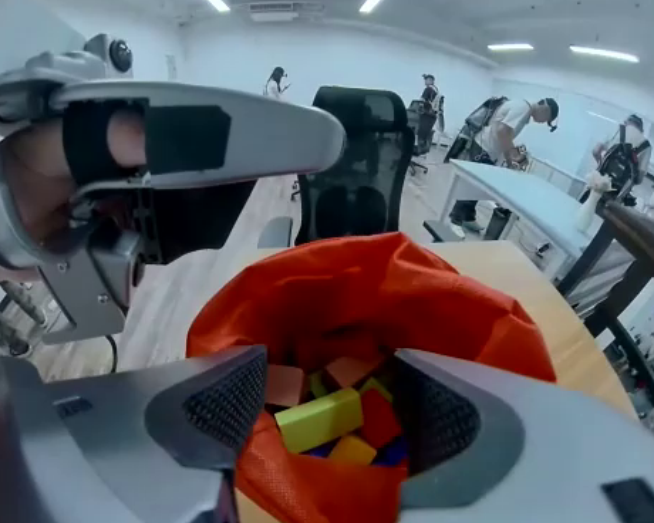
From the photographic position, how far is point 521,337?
0.09 meters

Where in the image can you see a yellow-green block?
(319, 418)

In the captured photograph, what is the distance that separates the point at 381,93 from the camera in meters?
0.66

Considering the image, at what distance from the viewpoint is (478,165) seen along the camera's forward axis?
129.0cm

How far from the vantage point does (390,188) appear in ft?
2.84

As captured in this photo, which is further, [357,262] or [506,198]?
[506,198]

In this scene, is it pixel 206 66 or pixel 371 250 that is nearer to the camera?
pixel 371 250

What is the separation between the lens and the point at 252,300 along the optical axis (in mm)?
133

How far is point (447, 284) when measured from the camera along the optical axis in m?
0.12

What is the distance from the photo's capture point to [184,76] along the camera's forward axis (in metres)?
3.52

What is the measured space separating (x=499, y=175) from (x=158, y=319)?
2440 mm

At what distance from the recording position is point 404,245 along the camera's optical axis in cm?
14.5

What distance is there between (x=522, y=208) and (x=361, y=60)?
515.0 centimetres

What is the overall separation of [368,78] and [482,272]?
549.6 cm

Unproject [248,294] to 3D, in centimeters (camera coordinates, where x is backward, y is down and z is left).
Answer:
(-13.2, 2.2, 5.0)

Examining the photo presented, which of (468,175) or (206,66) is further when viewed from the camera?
(206,66)

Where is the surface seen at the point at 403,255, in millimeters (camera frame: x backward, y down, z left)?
(-143, -4, -52)

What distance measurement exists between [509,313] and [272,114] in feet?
0.52
